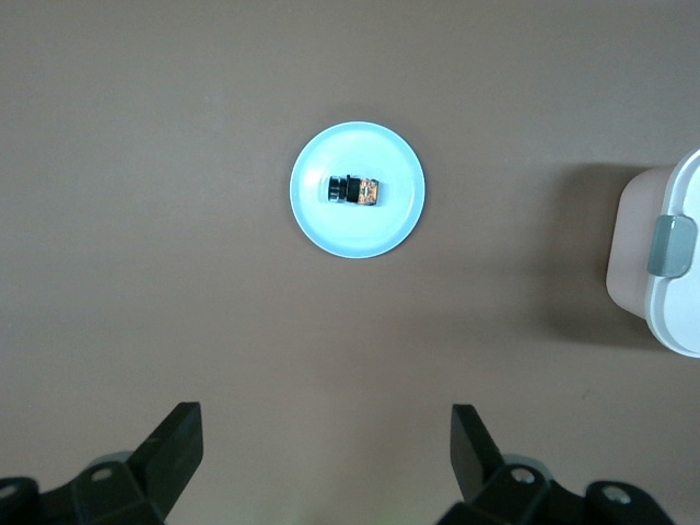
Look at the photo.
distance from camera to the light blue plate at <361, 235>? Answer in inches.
23.7 in
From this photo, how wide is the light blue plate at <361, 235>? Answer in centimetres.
18.5 cm
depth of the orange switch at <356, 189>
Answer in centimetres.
56.5 cm
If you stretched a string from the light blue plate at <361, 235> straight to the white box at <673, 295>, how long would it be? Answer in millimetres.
372 mm
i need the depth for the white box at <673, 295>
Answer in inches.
17.7 in
